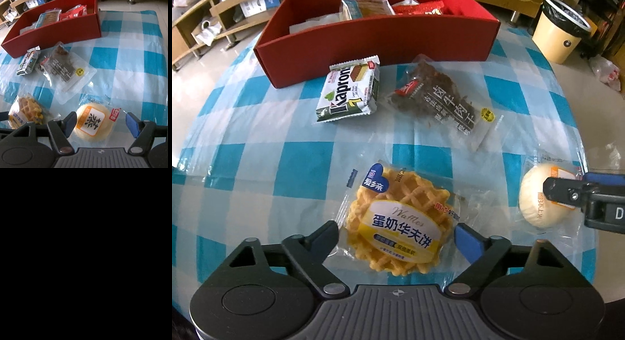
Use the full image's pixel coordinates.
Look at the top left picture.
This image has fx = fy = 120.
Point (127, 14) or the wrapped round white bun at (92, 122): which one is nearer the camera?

The wrapped round white bun at (92, 122) sits closer.

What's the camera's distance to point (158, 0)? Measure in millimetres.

Its depth is about 729 mm.

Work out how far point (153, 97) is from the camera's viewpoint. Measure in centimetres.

Looks like 18.2 cm.

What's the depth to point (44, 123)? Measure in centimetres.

It's 21.4 cm away.

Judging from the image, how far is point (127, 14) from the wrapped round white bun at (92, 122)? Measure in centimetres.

Looks like 32.8 cm.

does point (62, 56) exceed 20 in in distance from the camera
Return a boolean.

false

